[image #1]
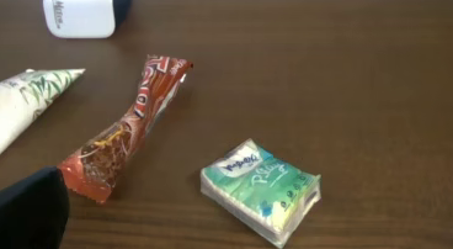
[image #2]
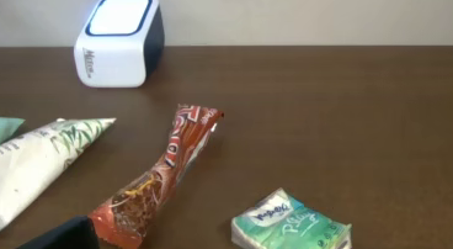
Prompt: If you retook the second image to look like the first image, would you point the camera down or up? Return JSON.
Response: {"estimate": "down"}

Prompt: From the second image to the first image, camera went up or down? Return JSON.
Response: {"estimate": "down"}

